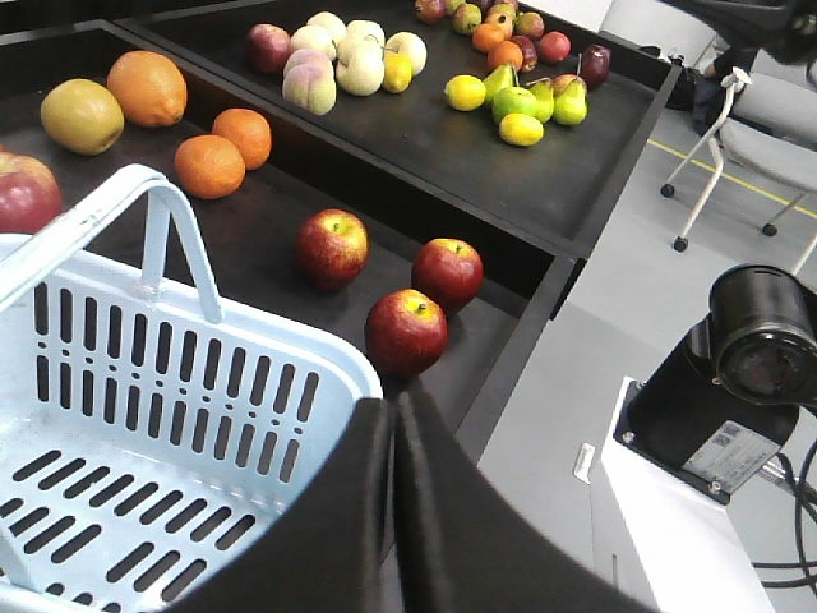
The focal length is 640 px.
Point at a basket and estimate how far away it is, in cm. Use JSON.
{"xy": [171, 411], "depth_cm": 45.1}
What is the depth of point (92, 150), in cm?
73.5
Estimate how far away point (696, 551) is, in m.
0.447
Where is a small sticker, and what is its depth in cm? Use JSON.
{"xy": [735, 452], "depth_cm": 46.4}
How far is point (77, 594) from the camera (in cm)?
40.3
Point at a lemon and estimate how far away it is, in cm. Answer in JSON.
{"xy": [464, 90], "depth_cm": 116.3}
